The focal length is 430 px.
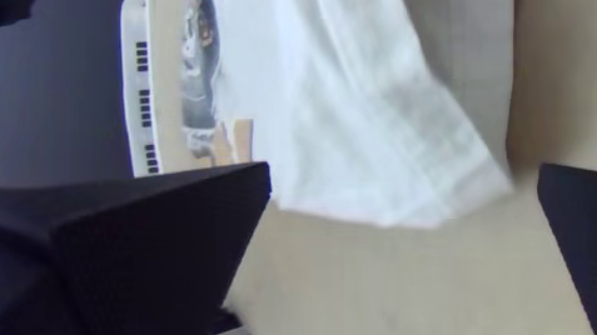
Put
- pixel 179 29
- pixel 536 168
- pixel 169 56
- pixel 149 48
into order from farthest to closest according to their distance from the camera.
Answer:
pixel 149 48, pixel 169 56, pixel 179 29, pixel 536 168

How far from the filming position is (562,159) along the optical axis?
0.158 metres

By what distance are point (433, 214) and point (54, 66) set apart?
165.8 centimetres

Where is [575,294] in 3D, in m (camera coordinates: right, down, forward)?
(0.121, 0.067, 0.165)

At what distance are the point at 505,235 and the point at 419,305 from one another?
0.092 meters

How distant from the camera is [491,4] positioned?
0.485 feet

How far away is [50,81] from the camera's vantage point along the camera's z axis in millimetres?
1443

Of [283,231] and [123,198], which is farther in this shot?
[283,231]

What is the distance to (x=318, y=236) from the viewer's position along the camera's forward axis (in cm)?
34.8

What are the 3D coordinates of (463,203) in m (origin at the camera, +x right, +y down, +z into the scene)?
(0.065, 0.016, 0.164)

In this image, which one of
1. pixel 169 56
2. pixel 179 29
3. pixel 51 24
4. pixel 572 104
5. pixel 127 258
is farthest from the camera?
pixel 51 24

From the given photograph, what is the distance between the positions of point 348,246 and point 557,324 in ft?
0.536

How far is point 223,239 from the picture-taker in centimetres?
9.3

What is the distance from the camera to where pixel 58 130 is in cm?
150.0

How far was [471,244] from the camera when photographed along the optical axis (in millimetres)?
213

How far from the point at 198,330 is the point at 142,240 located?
2.7 cm

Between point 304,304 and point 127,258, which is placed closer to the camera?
point 127,258

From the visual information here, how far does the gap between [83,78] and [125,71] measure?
59.3 cm

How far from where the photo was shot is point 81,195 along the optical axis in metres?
0.066

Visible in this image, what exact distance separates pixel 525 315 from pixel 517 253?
38 millimetres

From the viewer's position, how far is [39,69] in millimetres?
1407

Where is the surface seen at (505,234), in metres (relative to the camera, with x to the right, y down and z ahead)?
(0.098, 0.037, 0.193)

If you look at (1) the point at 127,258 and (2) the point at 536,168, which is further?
(2) the point at 536,168
